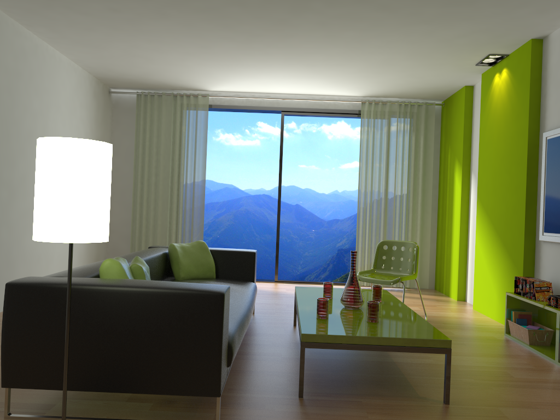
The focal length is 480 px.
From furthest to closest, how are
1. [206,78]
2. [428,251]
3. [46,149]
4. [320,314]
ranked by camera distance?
[428,251] → [206,78] → [320,314] → [46,149]

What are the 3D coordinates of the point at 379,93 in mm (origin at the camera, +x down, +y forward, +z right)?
(-1555, 6461, 1330)

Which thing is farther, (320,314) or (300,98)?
(300,98)

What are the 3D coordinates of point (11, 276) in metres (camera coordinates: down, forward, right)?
(0.62, 4.50, -2.49)

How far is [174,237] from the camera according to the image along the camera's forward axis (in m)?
6.73

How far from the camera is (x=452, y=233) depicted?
618 cm

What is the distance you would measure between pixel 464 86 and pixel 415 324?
402cm

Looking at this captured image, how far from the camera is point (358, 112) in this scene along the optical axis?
22.4 ft

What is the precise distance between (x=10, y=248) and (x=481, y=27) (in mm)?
4621

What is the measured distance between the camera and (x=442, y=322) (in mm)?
4640

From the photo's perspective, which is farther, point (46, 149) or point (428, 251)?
point (428, 251)

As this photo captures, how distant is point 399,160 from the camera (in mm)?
6704

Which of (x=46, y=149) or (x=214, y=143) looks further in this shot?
(x=214, y=143)

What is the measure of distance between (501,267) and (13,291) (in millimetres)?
4233

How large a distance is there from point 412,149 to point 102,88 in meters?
4.29

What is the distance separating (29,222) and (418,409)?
402cm

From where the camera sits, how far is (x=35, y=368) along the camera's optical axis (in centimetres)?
220

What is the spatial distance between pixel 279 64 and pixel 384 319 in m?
3.35

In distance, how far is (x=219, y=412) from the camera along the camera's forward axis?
2208 millimetres

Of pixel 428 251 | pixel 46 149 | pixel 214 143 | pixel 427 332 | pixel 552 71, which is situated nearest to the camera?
pixel 46 149

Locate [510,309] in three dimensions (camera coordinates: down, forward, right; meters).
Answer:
(0.86, 4.22, 2.01)

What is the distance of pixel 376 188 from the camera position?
669 cm

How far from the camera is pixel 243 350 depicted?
11.3 ft
